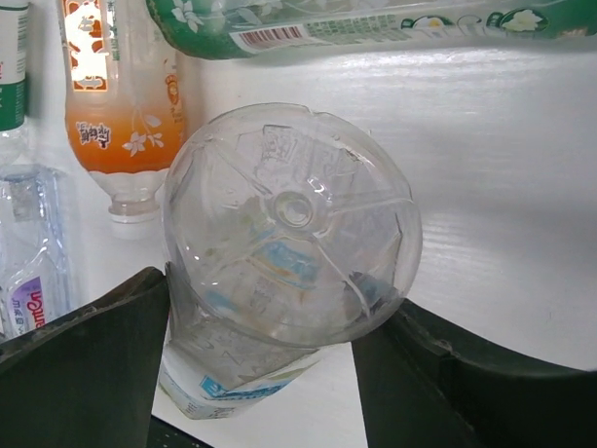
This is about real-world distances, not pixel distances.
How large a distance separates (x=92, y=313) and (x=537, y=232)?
6.87 inches

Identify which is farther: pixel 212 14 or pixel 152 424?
pixel 152 424

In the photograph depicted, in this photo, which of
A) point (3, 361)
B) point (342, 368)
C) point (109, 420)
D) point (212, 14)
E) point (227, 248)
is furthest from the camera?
point (342, 368)

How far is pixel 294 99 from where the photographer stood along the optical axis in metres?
0.22

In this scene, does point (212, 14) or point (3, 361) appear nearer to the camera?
point (3, 361)

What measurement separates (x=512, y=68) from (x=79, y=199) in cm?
31.2

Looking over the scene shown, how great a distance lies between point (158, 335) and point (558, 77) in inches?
6.79

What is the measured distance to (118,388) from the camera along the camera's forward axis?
3.64 inches

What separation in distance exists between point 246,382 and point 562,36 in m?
0.14

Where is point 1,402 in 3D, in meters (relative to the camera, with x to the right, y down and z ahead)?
(-0.038, 0.023, 0.050)

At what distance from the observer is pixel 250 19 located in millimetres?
158

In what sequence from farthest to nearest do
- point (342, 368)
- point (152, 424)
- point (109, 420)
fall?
point (152, 424), point (342, 368), point (109, 420)

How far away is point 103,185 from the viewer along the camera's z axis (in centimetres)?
23.4

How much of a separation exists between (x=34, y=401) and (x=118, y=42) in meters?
0.19

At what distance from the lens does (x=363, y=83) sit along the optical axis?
0.659 feet

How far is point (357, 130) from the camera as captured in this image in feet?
0.68

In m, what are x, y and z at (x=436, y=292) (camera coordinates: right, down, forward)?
(0.068, 0.034, 0.212)

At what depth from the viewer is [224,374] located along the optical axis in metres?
0.13

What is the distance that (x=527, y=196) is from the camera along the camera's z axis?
183mm

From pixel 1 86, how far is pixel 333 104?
25.0cm

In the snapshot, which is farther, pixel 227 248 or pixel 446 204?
pixel 446 204

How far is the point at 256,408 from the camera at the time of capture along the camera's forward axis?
11.76 inches

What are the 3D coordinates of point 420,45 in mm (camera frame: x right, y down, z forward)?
(52, -77, 185)
